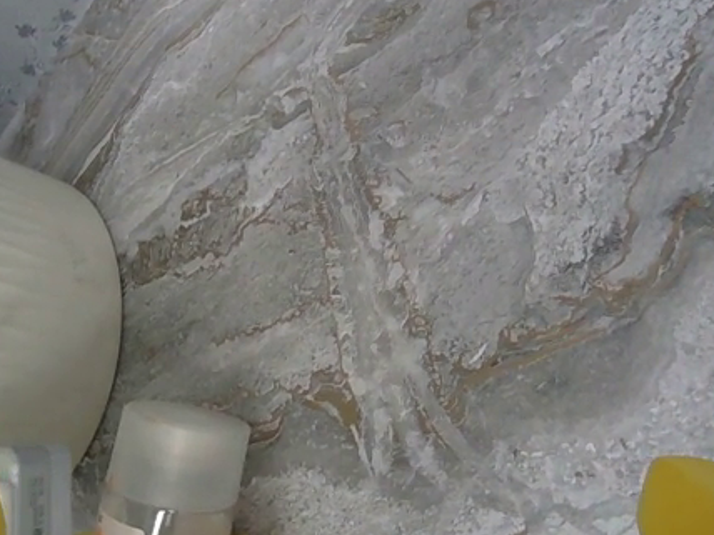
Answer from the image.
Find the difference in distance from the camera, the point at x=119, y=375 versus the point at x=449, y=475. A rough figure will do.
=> Roughly 11 centimeters farther from the camera.
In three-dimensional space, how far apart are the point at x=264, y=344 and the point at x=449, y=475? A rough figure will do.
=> They're about 11 centimeters apart.
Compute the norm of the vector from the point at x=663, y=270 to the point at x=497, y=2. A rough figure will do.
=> Roughly 13 centimeters.
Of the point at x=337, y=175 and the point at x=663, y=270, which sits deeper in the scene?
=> The farther one is the point at x=337, y=175.
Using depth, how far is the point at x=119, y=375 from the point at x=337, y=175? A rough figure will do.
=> approx 17 centimeters
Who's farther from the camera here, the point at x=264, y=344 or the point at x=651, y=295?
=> The point at x=264, y=344 is deeper.
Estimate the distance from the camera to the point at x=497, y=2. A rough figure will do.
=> I'd say 28 centimeters.
